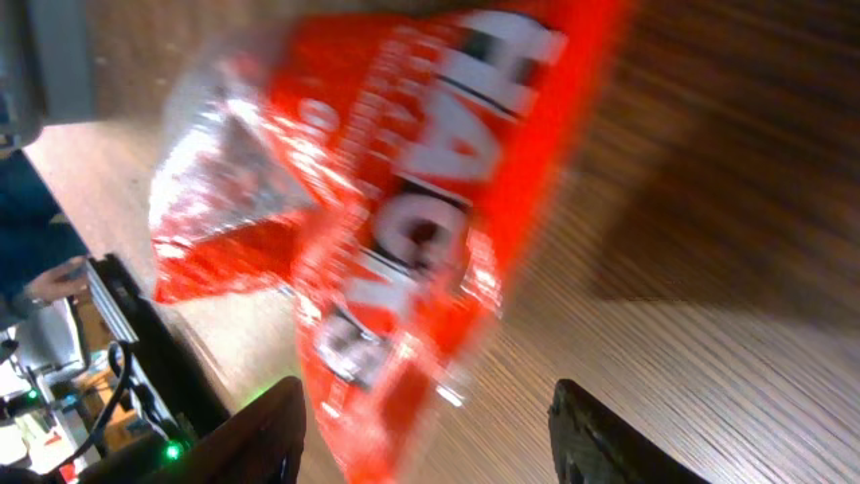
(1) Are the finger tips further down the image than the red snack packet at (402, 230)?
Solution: yes
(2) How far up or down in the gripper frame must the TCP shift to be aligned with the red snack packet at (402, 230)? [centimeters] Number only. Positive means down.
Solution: -3.6
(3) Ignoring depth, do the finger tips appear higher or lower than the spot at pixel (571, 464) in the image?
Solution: higher
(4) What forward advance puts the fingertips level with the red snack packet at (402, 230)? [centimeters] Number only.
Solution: 0.9
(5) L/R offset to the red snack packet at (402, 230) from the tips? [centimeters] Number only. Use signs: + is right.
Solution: -0.5
